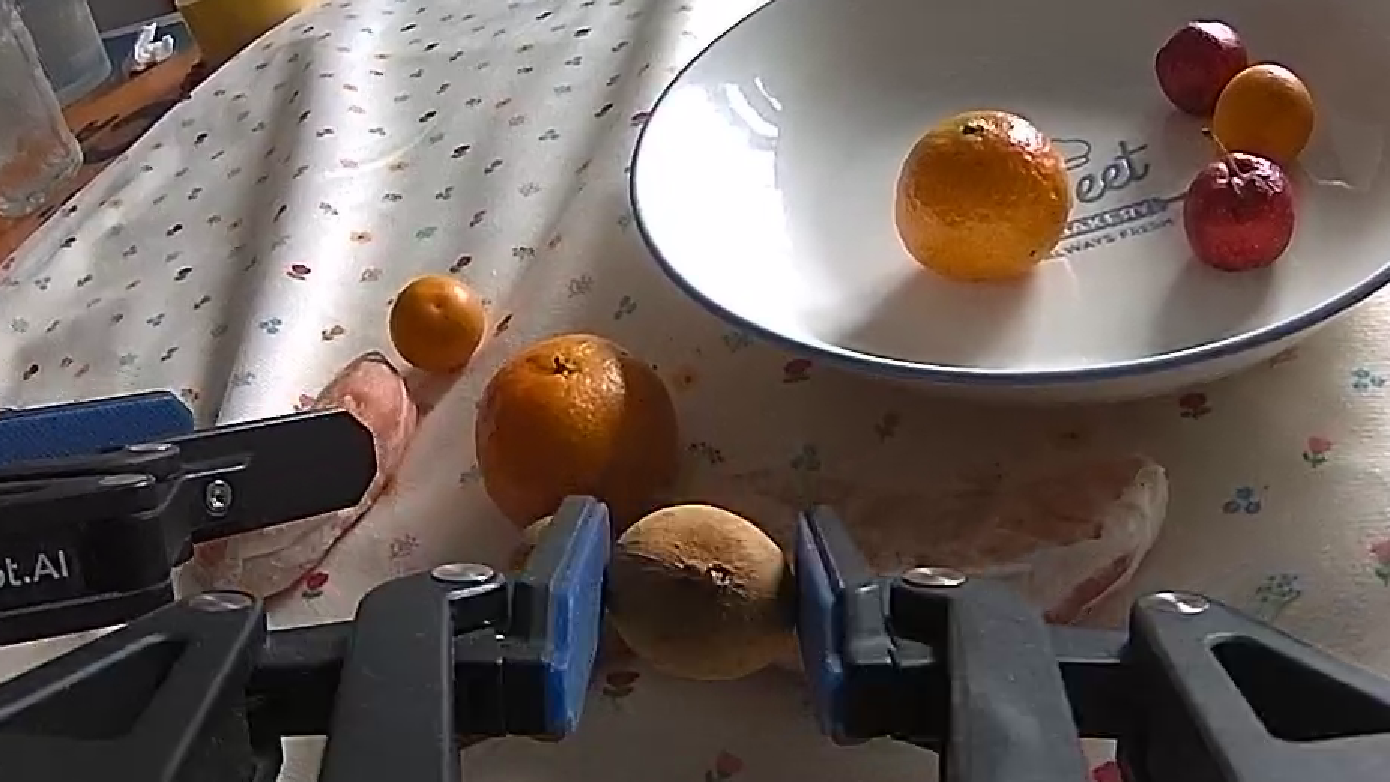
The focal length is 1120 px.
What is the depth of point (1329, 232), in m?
0.219
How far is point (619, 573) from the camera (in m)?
0.123
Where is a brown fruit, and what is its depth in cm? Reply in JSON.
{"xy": [699, 588], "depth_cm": 12.0}
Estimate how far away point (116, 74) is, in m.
0.681
